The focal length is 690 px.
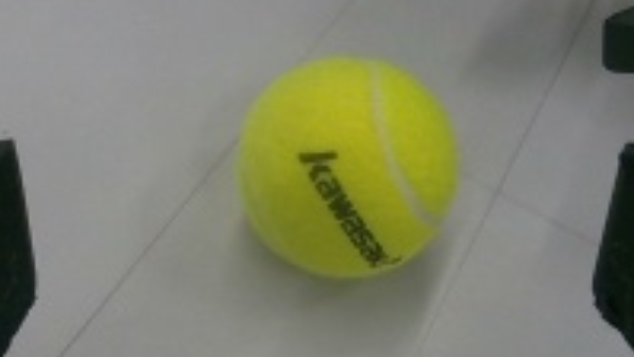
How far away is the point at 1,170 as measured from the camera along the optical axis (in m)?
0.089

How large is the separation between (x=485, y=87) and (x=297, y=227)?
144mm

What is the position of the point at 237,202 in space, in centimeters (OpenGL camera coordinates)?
(-2.8, -0.9, -24.3)

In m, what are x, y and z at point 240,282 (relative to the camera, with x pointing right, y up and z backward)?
(-0.025, -0.034, -0.224)

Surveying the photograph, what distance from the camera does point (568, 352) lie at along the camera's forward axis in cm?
23.3

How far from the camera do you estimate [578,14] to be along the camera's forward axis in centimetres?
34.7

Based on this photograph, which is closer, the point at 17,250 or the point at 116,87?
the point at 17,250

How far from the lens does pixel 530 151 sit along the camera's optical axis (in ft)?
0.938

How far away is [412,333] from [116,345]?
9.5 centimetres

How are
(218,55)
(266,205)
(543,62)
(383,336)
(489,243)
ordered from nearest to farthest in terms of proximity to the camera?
1. (266,205)
2. (383,336)
3. (489,243)
4. (218,55)
5. (543,62)

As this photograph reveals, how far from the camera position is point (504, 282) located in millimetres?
245

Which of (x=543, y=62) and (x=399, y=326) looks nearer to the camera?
(x=399, y=326)

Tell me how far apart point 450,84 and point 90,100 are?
14.7cm

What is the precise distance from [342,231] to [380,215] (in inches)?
0.44

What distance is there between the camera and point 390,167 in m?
0.188

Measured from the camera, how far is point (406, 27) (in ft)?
1.038

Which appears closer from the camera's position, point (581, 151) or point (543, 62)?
point (581, 151)

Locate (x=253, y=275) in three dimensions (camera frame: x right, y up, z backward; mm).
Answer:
(-21, -32, -226)

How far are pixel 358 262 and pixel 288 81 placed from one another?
0.184 ft

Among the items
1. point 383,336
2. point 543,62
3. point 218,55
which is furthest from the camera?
point 543,62

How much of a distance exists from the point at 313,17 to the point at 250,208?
0.131 meters

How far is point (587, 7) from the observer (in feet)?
1.153

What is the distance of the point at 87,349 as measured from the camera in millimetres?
199
